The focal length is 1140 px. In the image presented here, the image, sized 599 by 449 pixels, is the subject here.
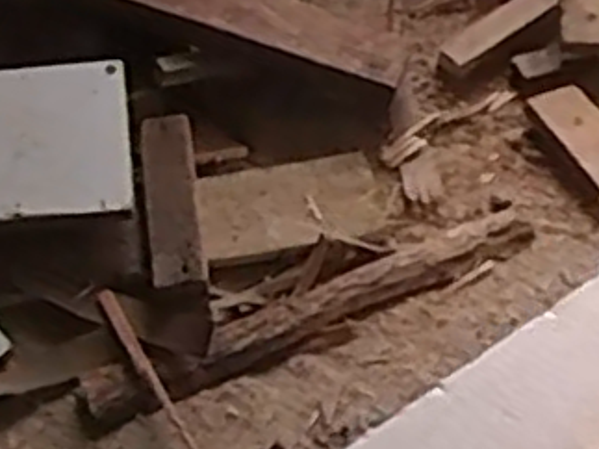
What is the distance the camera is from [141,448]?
675 mm

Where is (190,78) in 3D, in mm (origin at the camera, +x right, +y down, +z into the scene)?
(-78, -104, 803)

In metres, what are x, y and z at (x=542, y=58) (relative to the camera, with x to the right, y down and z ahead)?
(0.176, -0.121, 0.841)

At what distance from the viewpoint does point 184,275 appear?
71.3 cm

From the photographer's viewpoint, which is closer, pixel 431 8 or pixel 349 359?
pixel 349 359

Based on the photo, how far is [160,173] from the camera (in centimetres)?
75.8

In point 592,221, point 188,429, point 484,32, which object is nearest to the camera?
point 188,429

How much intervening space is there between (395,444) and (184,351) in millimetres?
316

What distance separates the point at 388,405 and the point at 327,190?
157mm

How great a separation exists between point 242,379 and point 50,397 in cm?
11.7

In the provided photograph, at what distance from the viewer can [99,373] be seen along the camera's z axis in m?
0.70

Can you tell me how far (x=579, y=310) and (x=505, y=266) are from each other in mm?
319

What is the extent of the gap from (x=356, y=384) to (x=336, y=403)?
18 mm

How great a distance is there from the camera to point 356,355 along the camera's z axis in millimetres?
715

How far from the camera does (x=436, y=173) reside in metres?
0.80

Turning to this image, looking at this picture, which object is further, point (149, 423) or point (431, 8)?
point (431, 8)

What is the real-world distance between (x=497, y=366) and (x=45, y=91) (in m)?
0.45

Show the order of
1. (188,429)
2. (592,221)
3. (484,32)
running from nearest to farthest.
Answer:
(188,429) < (592,221) < (484,32)

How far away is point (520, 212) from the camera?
0.78 m

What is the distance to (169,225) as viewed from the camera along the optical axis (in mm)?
729

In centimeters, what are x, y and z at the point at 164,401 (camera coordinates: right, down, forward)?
(-8.2, 10.7, 68.8)

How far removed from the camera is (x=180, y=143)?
0.78 meters

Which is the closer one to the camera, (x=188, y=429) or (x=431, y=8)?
(x=188, y=429)
